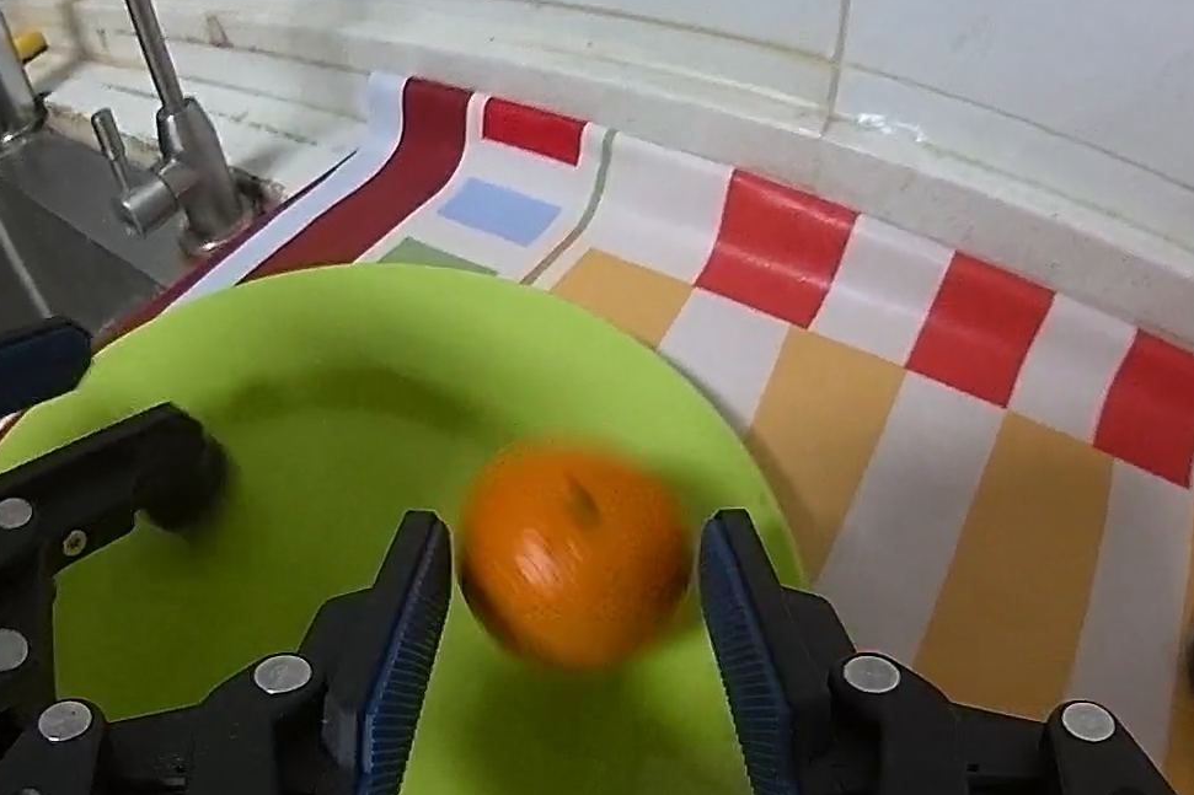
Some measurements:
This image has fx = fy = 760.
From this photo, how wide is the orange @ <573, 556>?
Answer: 3.5 cm
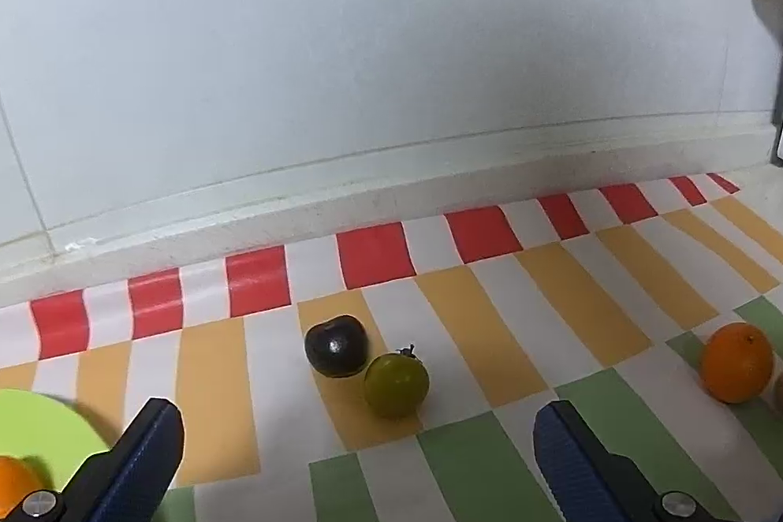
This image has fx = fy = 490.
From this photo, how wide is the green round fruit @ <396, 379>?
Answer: 2.9 cm
